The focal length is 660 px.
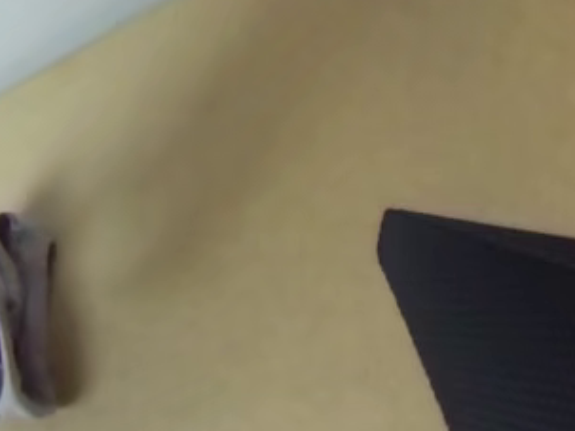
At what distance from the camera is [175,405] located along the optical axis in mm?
453

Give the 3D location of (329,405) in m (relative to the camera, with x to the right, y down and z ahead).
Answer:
(0.029, 0.122, 0.406)

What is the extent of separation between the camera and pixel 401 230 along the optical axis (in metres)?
0.11

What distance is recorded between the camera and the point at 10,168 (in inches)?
25.33

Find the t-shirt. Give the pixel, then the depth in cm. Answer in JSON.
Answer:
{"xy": [29, 321], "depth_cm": 53.5}

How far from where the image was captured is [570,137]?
1.282ft

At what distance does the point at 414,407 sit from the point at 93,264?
297 millimetres

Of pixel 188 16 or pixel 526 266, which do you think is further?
pixel 188 16

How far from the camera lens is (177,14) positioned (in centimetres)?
61.1

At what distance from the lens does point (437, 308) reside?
0.325ft

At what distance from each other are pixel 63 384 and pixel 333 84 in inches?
12.75

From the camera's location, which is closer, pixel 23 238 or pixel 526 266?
pixel 526 266

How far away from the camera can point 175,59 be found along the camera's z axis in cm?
58.6

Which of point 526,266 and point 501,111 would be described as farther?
point 501,111

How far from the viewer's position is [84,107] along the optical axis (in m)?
0.62

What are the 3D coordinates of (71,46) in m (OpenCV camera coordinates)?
(-0.243, -0.187, 0.688)

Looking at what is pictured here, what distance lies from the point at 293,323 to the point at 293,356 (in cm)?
2.2

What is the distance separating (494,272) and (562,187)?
335 millimetres
